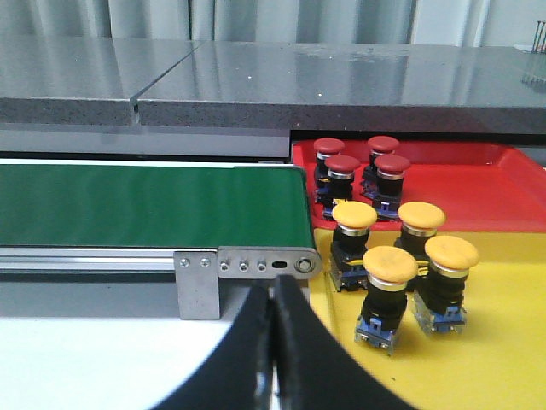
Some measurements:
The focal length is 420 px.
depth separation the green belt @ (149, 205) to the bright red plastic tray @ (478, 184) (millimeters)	197
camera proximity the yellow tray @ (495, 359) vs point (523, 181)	yellow tray @ (495, 359)
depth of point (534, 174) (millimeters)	544
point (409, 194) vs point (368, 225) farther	point (409, 194)
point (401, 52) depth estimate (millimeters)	1000
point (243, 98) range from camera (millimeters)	609
